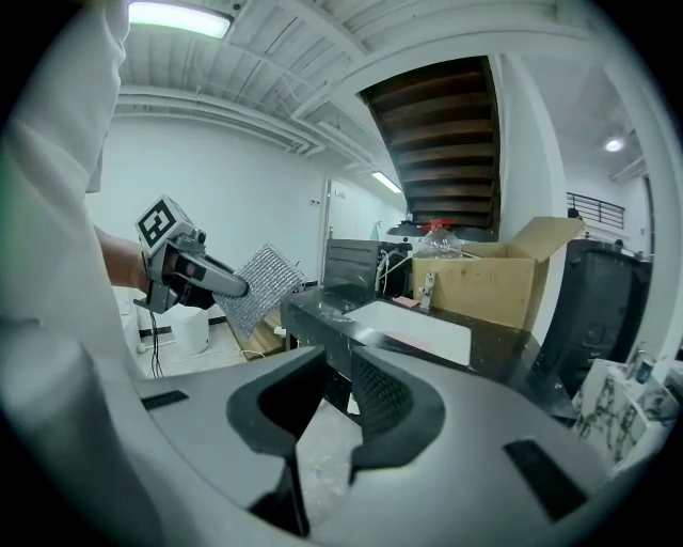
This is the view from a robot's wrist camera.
Question: The spot at pixel [331, 144] is how far from the camera, in feet? No need to be exact. Write numbers in words.
Answer: Seven feet

Question: The spot at pixel [249, 213] is how far from the camera, in feet? No need to be exact. Write numbers in words.
Answer: Six feet

Question: The spot at pixel [383, 171] is how far from the camera, in feet? No need to be exact. Write numbers in words.
Answer: Ten feet

Question: The spot at pixel [482, 271] is how far from the camera, in feet? No need to be exact. Write numbers in words.
Answer: Two feet

Question: The spot at pixel [235, 211] is how far from the camera, in feet? No need to be exact. Write numbers in words.
Answer: Six feet

Question: The spot at pixel [460, 311] is how far from the camera, in feet? No need to be exact. Write numbers in words.
Answer: Two feet

Question: Using depth, how far is the spot at pixel [249, 213] from the spot at pixel [331, 144], in feet? No need to be exact. Write numbers in words.
Answer: Six feet

Question: What's the as-the-crow-flies distance from the spot at pixel [383, 171] to the spot at pixel [482, 271], in feet? No need to be exact. Write numbers in words.
Answer: Ten feet

